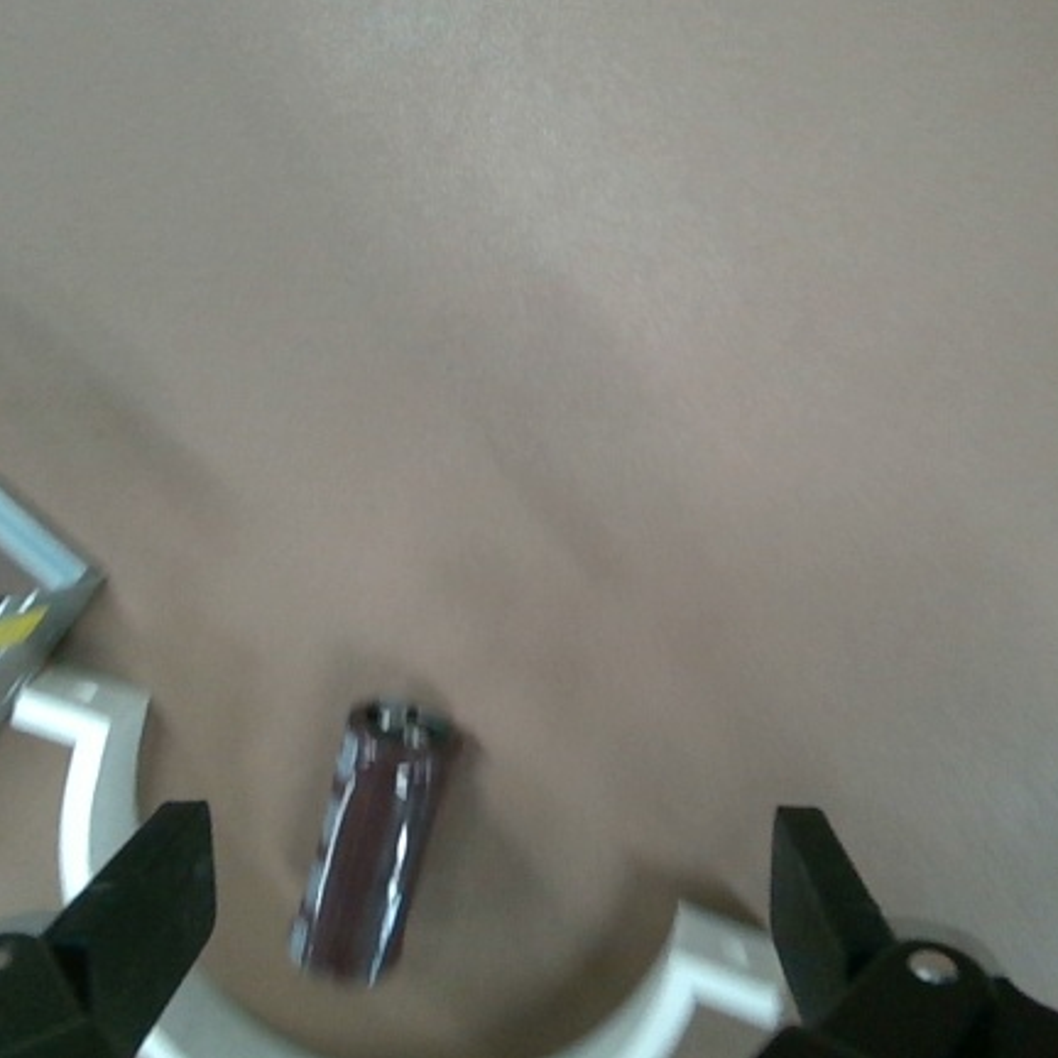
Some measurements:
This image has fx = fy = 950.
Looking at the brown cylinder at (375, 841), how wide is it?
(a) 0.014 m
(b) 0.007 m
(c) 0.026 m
c
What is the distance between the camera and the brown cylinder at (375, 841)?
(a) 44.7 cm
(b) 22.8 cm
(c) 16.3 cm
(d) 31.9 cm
b
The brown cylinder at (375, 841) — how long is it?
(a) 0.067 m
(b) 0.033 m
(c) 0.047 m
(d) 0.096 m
a
